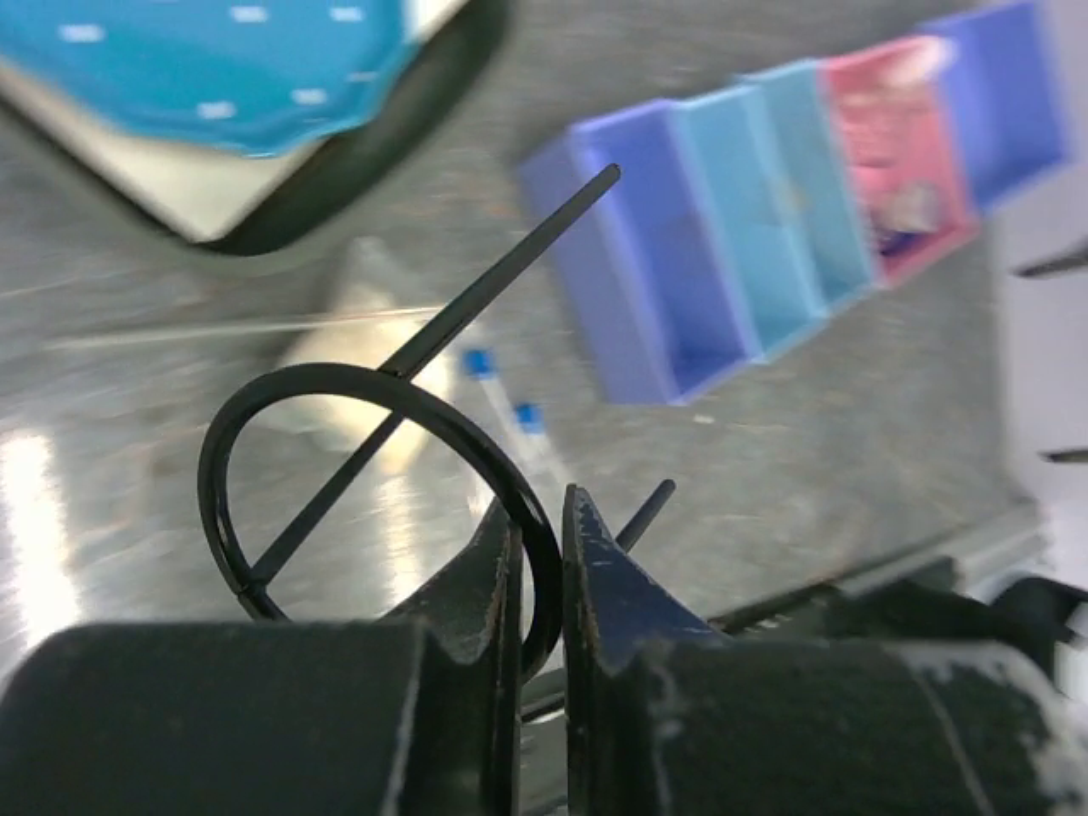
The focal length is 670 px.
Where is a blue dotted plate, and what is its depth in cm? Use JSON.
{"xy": [266, 77], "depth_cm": 29.9}
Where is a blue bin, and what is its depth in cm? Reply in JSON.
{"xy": [998, 89], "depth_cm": 69.6}
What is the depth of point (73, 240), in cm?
30.2
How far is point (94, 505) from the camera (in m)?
0.306
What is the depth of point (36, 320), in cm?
29.5
